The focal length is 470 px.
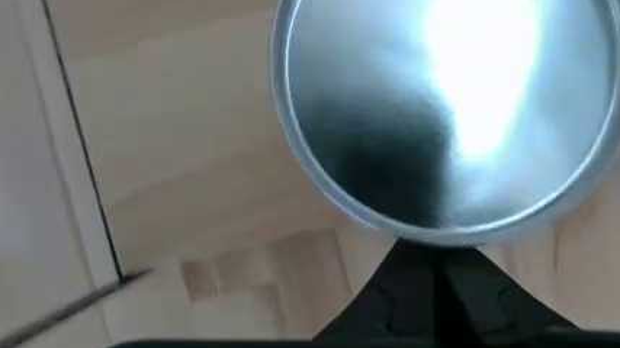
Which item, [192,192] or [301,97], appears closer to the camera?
[301,97]

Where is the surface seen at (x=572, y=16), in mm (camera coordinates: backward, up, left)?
(-82, 30, -49)

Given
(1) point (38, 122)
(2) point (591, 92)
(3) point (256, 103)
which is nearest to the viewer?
(2) point (591, 92)

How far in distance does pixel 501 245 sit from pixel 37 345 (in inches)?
9.17

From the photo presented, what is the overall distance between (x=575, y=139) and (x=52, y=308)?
252 millimetres

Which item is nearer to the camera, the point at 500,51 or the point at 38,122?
the point at 500,51

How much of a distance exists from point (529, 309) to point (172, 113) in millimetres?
160

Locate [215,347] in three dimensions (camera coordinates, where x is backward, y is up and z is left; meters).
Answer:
(-0.036, -0.013, 0.007)

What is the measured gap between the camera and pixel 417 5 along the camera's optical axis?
0.09 m

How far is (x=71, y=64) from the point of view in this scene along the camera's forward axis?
196mm

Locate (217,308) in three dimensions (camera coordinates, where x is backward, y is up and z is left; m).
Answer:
(-0.238, -0.065, 0.044)

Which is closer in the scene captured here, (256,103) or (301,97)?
(301,97)

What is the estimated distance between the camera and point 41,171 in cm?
24.8

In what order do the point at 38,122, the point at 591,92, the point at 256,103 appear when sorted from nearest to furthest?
the point at 591,92 → the point at 256,103 → the point at 38,122

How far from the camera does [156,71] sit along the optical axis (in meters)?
0.19

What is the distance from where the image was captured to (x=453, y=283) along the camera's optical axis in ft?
0.24

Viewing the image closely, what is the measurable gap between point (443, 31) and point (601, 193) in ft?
0.57

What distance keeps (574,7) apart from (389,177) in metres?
0.05

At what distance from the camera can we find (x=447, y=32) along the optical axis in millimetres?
86

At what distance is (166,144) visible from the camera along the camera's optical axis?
0.632 ft

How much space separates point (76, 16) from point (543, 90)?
0.591ft

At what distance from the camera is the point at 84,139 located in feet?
0.65

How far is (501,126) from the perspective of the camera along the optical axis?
0.09 meters
